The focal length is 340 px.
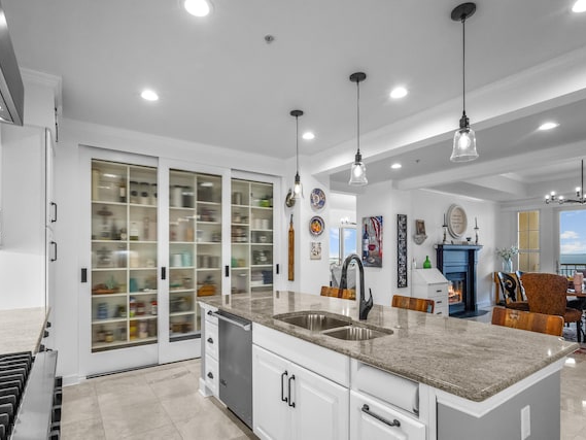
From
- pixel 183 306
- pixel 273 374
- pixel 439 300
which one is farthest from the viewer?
pixel 439 300

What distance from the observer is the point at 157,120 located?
11.6ft

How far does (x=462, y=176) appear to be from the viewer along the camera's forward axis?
17.2ft

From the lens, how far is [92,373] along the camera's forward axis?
11.8 feet

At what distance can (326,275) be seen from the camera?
5.05m

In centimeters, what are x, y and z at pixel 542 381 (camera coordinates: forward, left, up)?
(152, -111, -72)

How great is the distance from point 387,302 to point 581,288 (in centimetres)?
276

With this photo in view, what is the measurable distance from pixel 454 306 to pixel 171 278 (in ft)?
19.4

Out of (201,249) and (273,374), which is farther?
(201,249)

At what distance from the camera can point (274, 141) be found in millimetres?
4251

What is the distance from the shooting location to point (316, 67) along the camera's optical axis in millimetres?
2529

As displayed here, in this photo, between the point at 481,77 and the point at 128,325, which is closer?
the point at 481,77

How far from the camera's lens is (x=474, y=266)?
25.1ft

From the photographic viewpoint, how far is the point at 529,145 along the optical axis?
163 inches

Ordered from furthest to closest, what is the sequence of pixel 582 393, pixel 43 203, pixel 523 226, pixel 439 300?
pixel 523 226 > pixel 439 300 > pixel 582 393 > pixel 43 203

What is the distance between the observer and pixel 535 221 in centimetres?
804

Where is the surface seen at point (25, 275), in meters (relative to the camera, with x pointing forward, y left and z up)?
(2.44, 1.89, -0.39)

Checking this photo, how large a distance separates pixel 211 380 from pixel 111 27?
273 centimetres

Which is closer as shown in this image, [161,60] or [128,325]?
[161,60]

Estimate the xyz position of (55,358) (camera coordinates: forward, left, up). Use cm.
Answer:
(128, 88, -51)

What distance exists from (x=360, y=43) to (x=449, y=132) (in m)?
1.33

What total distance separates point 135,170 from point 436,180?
4.49 metres

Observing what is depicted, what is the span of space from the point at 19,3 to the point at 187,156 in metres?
2.44
